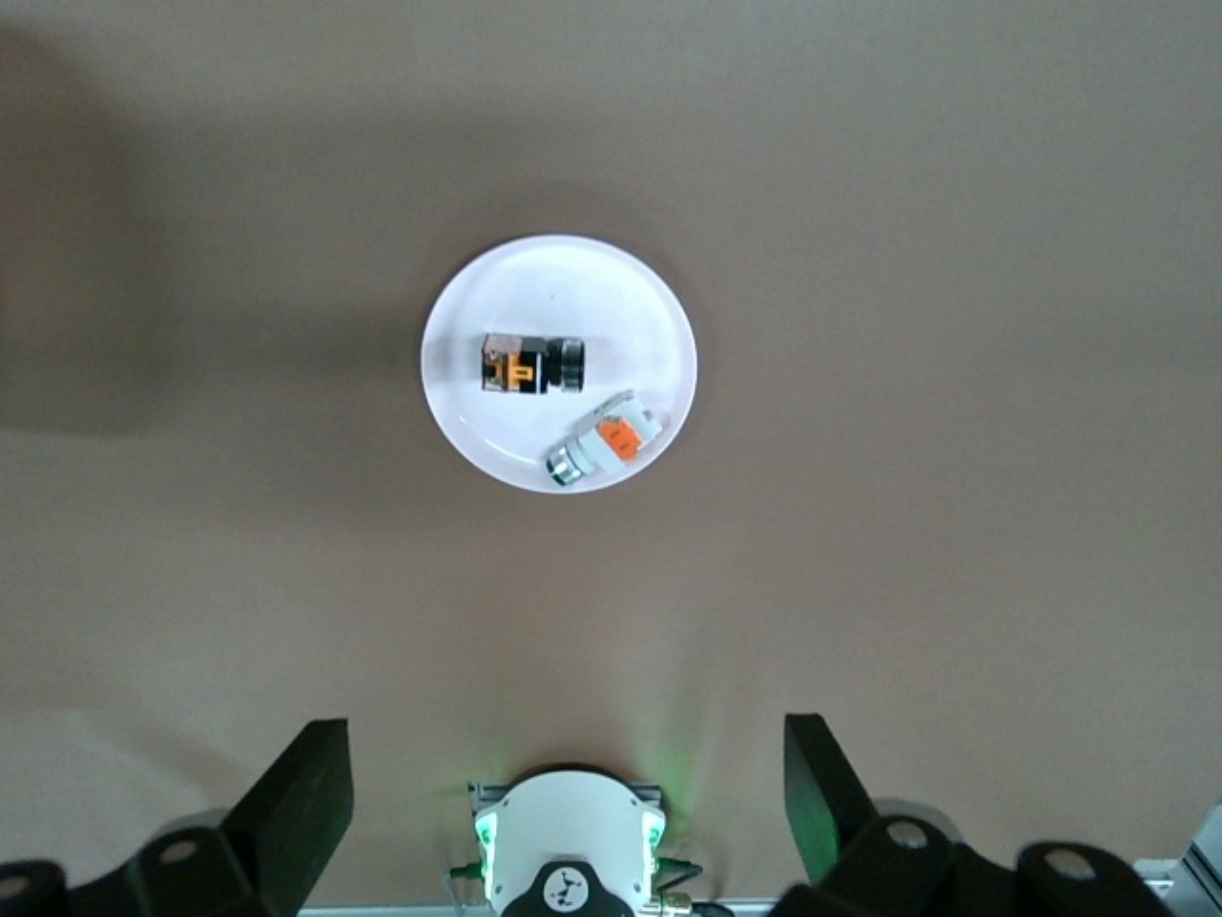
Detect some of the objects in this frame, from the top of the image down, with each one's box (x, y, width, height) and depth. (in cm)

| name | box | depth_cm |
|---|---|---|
| white round plate | [422, 235, 275, 258] | 49.8 |
| white orange connector | [546, 392, 117, 95] | 50.9 |

